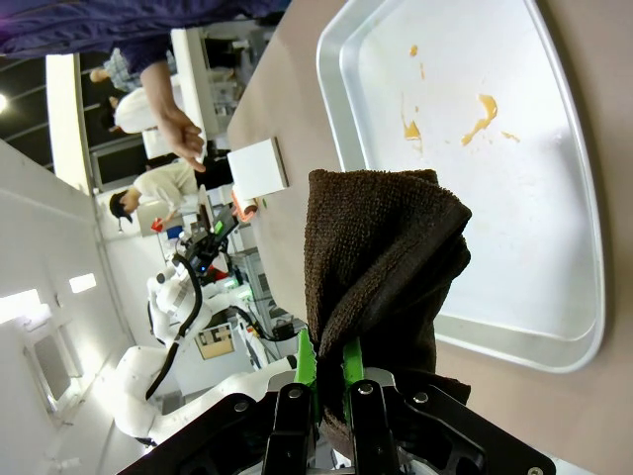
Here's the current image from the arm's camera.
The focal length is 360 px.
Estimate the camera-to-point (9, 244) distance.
2.25 m

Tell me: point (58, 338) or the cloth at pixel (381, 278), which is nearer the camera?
the cloth at pixel (381, 278)

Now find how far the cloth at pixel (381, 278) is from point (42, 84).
6.76 m

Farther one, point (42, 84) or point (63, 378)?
point (42, 84)

